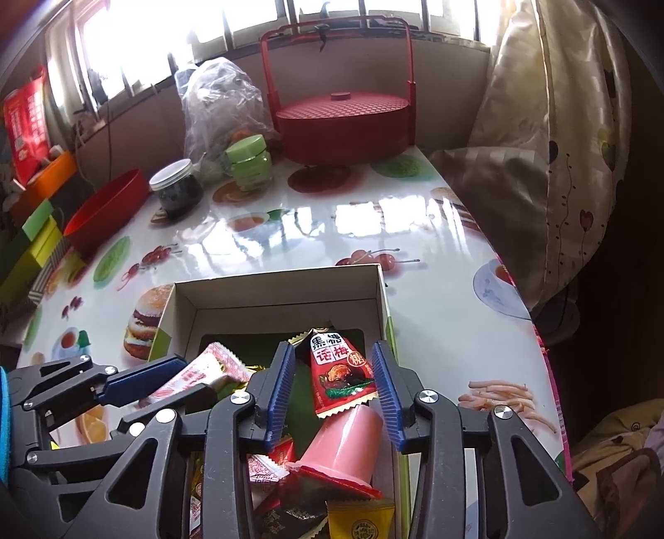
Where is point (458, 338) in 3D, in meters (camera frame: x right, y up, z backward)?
(0.084, -0.037, -0.150)

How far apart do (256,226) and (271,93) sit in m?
0.257

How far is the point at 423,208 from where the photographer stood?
241 millimetres

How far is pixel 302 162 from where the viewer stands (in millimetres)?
339

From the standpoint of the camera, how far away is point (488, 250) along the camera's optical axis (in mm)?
195

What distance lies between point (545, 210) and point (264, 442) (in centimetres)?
52.4

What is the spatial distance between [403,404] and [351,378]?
0.051m

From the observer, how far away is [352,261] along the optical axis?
0.206 meters

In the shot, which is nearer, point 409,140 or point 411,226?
point 411,226

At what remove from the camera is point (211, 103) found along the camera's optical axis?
28.9cm

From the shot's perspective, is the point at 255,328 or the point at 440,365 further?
the point at 255,328

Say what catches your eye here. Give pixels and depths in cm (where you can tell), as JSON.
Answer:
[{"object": "open cardboard box", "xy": [273, 290], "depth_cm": 16.6}, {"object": "pink jelly cup", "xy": [344, 439], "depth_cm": 9.5}, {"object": "red bowl", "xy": [106, 211]}, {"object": "curtain", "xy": [552, 145]}]

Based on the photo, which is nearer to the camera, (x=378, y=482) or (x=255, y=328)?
(x=378, y=482)

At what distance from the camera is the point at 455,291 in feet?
0.566

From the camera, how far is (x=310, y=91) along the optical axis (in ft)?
1.331

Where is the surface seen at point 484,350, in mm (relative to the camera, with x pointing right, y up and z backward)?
(99, -44, -140)

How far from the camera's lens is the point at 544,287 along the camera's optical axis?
0.352 m

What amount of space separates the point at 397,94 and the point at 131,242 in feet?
1.858
